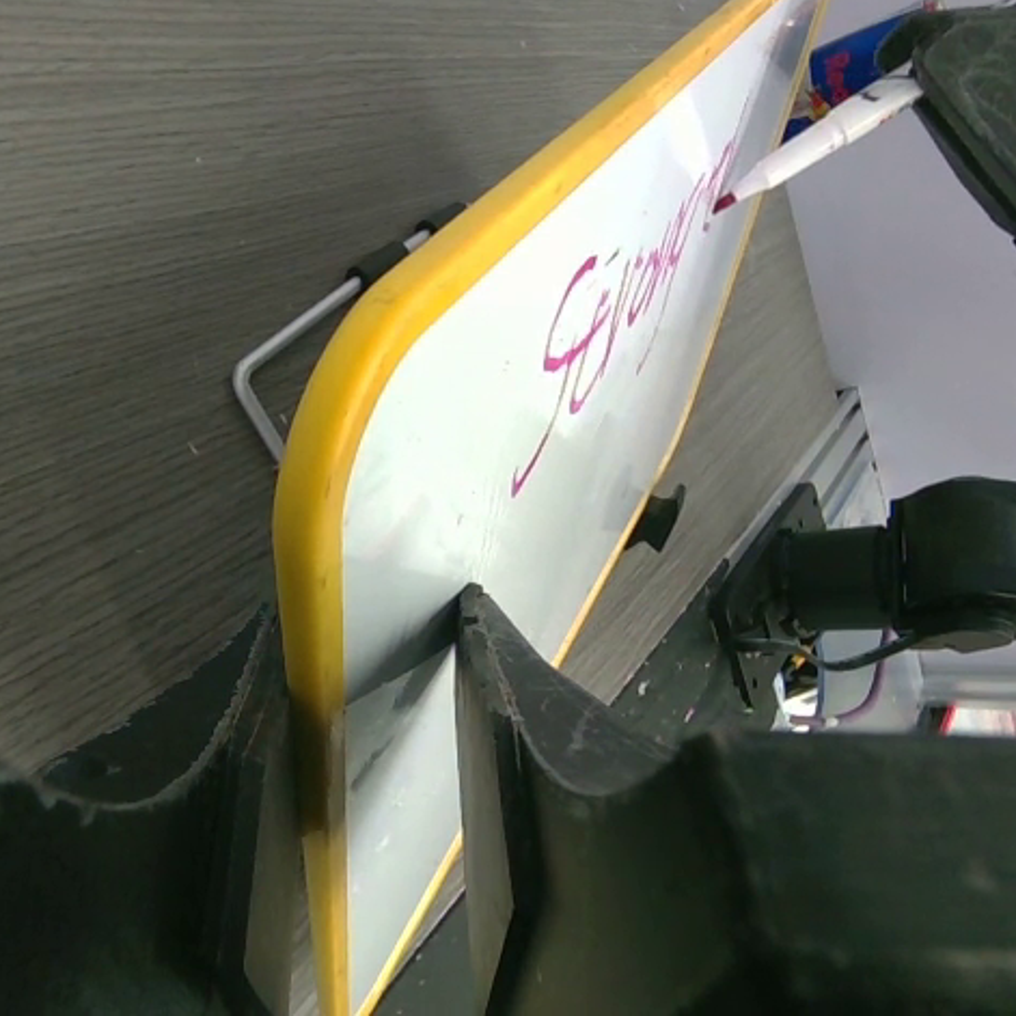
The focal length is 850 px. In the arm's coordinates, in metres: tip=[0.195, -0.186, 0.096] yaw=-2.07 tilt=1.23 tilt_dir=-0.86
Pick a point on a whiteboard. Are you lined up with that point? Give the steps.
Whiteboard: at (488, 423)
Spot straight below the gripper: (125, 627)
Gap right in the image ≈ -0.014 m, after correcting for the viewing angle (in raw pixels, the point is right of the landing spot)
Gap up in the image ≈ 0.022 m
Image right, in the arm's axes = (cos(yaw), sin(yaw)) = (cos(-2.07), sin(-2.07)) = (-0.479, -0.878)
Image up, in the arm's axes = (-sin(yaw), cos(yaw)) = (0.878, -0.479)
Move = gap right * image right + gap up * image up = -0.014 * (-0.479, -0.878) + 0.022 * (0.878, -0.479) = (0.026, 0.002) m
Goal = tip + move = (0.195, -0.186) + (0.026, 0.002) = (0.221, -0.184) m
Distance to move = sqrt(0.026^2 + 0.002^2) = 0.026 m
Lined up (within 0.02 m)? 0.026 >= 0.02, so no
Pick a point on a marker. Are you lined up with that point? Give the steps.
Marker: at (891, 93)
Spot straight below the gripper: (125, 627)
Gap right in the image ≈ 0.119 m
Gap up in the image ≈ 0.133 m
Image right, in the arm's axes = (cos(yaw), sin(yaw)) = (cos(-2.07), sin(-2.07)) = (-0.479, -0.878)
Image up, in the arm's axes = (-sin(yaw), cos(yaw)) = (0.878, -0.479)
Move = gap right * image right + gap up * image up = 0.119 * (-0.479, -0.878) + 0.133 * (0.878, -0.479) = (0.060, -0.168) m
Goal = tip + move = (0.195, -0.186) + (0.060, -0.168) = (0.255, -0.354) m
Distance to move = sqrt(0.060^2 + (-0.168)^2) = 0.178 m
Lined up (within 0.02 m)? 0.178 >= 0.02, so no
